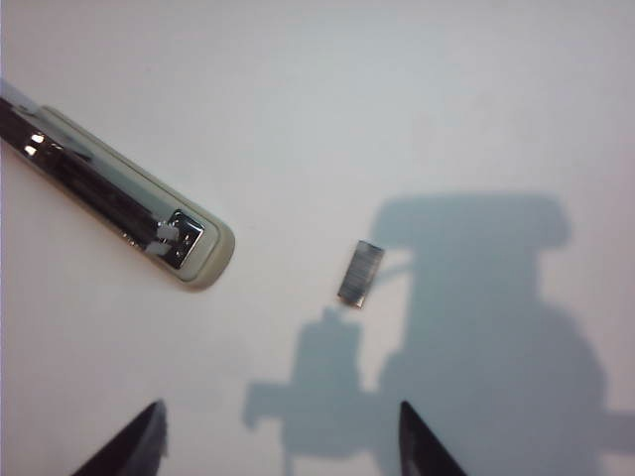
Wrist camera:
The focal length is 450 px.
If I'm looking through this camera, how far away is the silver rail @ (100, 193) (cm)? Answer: 22.8 cm
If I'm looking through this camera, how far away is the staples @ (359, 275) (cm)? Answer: 21.7 cm
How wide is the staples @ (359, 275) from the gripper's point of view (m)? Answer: 0.014 m
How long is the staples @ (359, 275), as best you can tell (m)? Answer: 0.032 m
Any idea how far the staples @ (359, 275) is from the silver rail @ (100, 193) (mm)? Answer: 136 mm
